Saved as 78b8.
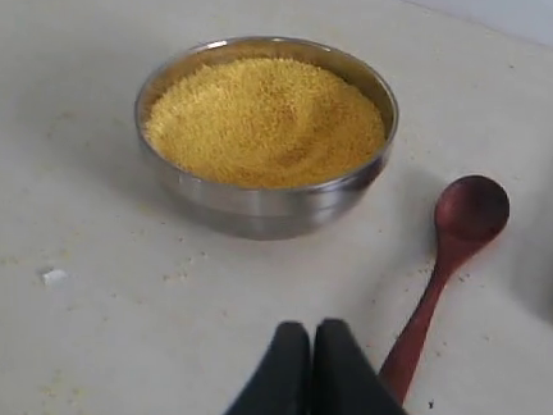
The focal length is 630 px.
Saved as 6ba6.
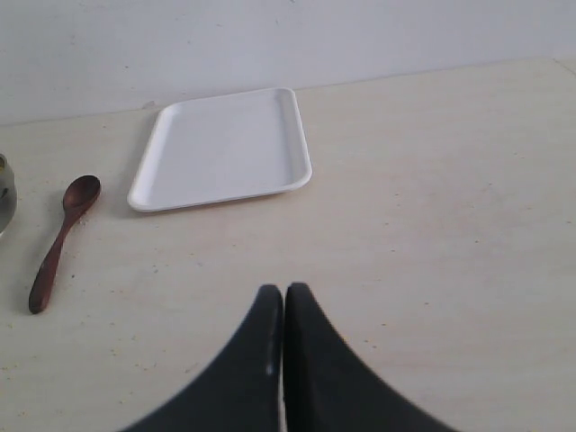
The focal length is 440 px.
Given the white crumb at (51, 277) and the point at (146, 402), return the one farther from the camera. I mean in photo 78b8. the white crumb at (51, 277)
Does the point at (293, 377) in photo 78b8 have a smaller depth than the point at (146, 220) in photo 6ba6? yes
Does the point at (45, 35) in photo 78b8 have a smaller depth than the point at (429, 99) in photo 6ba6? yes
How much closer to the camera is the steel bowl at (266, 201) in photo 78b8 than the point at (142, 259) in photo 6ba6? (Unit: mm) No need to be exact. 109 mm
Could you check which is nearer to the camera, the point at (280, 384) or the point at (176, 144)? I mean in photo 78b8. the point at (280, 384)
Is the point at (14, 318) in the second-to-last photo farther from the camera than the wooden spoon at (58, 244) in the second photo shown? no
